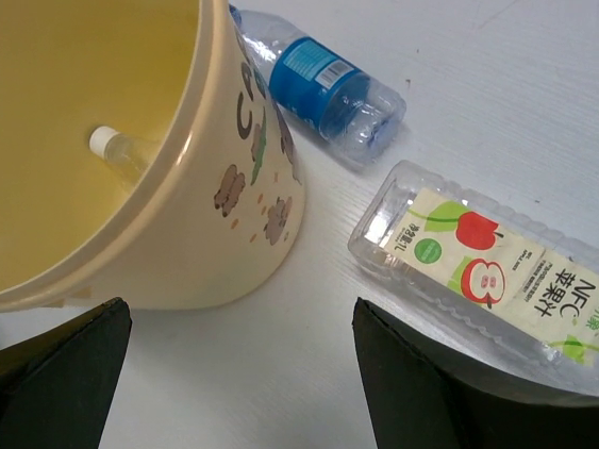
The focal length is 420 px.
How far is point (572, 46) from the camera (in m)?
0.338
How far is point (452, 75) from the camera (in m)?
0.366
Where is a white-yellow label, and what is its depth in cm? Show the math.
Position in the image: (531, 286)
Opposite edges: (487, 308), (526, 239)
Span in the image = sqrt((526 - 487)**2 + (308 - 239)**2) = 79 px
Physical span ~ 4.9 cm
Distance from the camera = focal length * physical span / span in the image = 420 * 4.9 / 79 = 26.1 cm
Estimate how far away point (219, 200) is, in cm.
21.4
